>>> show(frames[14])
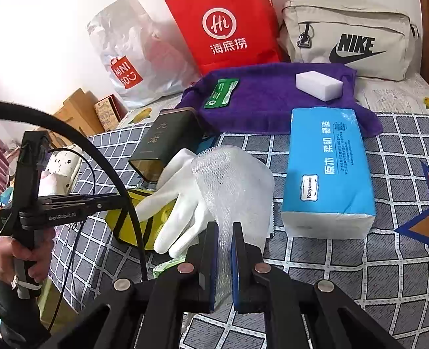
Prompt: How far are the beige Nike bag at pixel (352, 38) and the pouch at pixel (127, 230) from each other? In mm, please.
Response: Around 552 millimetres.

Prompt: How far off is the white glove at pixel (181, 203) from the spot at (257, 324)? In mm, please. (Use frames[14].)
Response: Around 149 millimetres.

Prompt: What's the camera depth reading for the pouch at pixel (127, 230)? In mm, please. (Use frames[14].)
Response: Around 261 millimetres.

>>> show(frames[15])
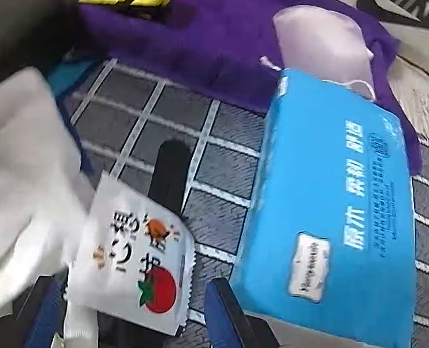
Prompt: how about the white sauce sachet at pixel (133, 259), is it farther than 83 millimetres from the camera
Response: Yes.

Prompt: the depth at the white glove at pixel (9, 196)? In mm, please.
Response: Around 130 millimetres.

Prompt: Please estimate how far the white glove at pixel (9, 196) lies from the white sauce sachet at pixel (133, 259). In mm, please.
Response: Around 62 millimetres.

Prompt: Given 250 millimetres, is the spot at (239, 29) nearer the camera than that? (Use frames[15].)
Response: No.

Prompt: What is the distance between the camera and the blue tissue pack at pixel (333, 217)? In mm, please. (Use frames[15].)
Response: Around 151 millimetres.

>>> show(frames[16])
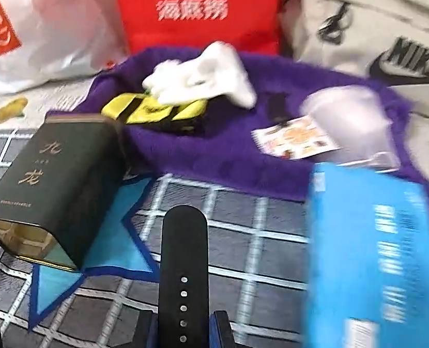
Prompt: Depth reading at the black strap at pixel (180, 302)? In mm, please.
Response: Around 117 millimetres.

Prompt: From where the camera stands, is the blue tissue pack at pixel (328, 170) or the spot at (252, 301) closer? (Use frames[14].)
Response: The spot at (252, 301).

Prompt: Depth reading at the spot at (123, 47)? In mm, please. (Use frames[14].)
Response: Around 411 millimetres.

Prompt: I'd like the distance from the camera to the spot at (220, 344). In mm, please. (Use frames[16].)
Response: Around 91 millimetres.

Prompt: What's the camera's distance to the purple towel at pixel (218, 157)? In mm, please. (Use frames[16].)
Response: Around 259 millimetres.

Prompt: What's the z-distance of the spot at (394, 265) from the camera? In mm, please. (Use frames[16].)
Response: Around 154 millimetres.

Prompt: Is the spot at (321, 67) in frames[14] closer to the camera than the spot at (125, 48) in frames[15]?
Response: No.

